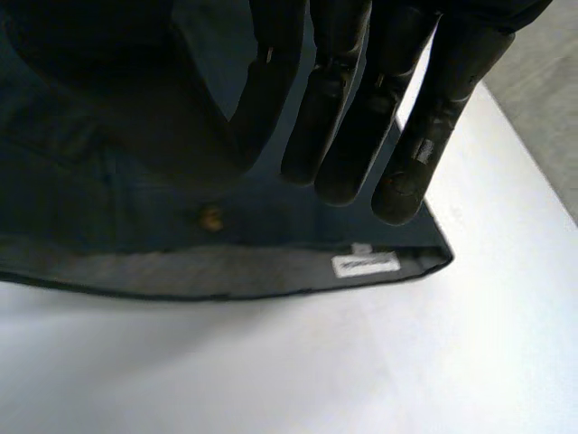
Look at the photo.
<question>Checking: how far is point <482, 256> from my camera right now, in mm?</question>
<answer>~423 mm.</answer>
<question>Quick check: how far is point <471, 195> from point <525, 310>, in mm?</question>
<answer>~153 mm.</answer>
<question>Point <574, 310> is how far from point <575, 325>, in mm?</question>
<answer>~25 mm.</answer>
